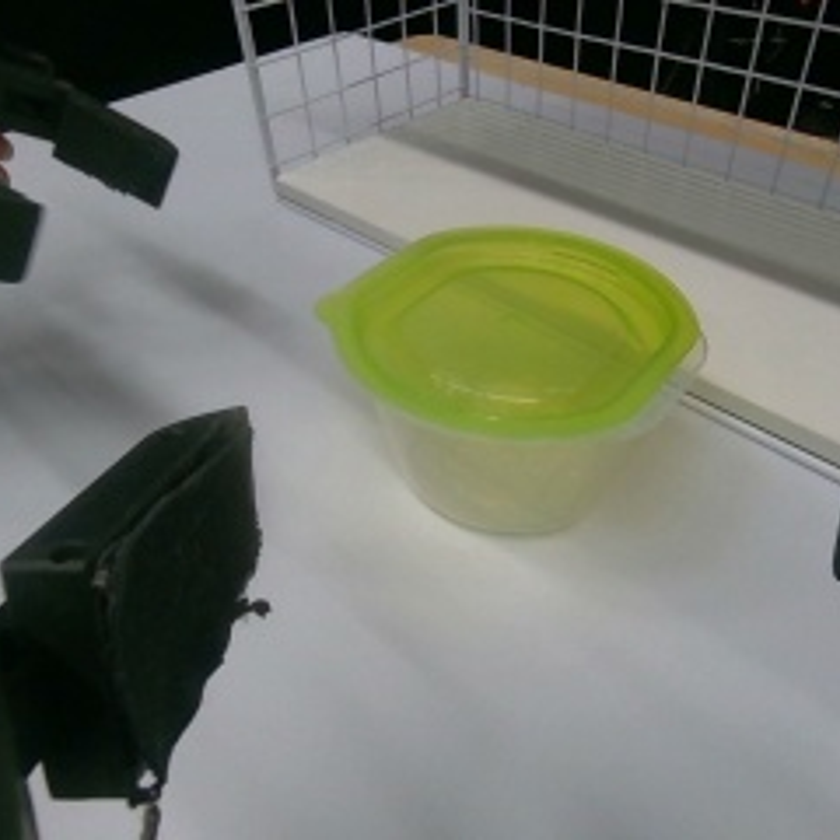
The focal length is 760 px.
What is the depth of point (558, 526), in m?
0.24
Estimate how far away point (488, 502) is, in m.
0.23
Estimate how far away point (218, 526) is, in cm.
8.3
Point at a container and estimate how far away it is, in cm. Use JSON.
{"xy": [519, 341], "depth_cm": 22.9}
